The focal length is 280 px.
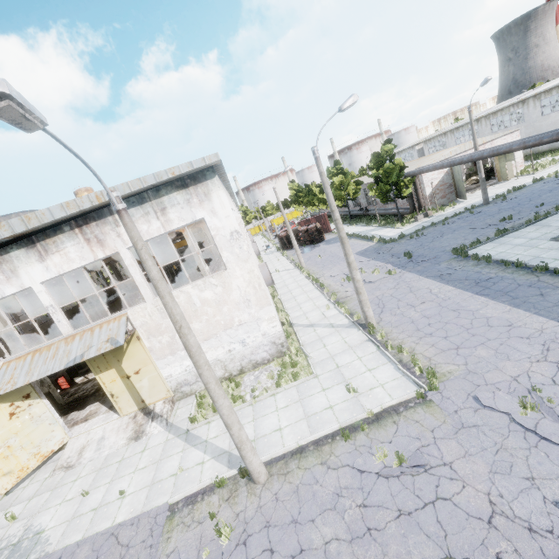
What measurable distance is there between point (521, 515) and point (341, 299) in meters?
13.7

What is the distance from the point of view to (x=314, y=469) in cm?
818

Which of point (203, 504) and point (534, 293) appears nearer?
point (203, 504)

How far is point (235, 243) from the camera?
43.1 feet

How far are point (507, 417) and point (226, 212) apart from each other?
1209cm

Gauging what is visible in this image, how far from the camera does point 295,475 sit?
8227 mm

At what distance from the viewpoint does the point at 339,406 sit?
10.1 meters

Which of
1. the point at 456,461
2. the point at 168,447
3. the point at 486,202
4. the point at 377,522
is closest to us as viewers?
the point at 377,522

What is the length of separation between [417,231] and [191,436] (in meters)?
25.1

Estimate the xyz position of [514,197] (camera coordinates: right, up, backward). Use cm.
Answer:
(2132, 742, -2541)

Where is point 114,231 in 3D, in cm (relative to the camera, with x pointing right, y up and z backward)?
(-728, 210, -1235)

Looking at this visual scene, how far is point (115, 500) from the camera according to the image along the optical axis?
391 inches

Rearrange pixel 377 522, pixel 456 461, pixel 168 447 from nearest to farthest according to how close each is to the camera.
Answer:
pixel 377 522, pixel 456 461, pixel 168 447

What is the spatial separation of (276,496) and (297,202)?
214 feet

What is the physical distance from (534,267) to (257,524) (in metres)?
15.8

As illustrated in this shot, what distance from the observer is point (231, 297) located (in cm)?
1367

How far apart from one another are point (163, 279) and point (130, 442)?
1018 cm

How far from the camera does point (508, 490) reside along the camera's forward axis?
6.06 m

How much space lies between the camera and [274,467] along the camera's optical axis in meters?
8.73

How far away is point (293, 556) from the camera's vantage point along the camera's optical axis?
639cm

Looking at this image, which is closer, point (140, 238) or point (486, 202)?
point (140, 238)

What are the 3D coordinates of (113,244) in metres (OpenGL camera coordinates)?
(-7.37, 1.58, -12.45)

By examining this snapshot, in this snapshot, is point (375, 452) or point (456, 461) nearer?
point (456, 461)
